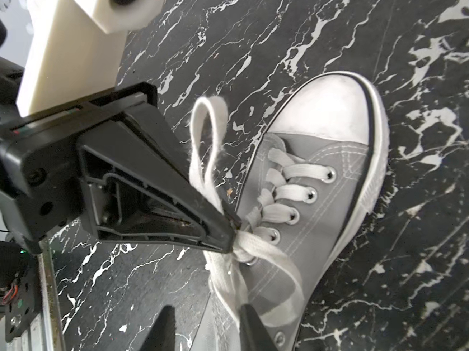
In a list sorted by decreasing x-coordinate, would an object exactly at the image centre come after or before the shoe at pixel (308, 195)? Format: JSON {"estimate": "after"}
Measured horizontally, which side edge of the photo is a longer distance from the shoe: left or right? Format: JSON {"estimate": "left"}
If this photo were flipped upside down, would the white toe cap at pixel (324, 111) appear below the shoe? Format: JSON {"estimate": "yes"}
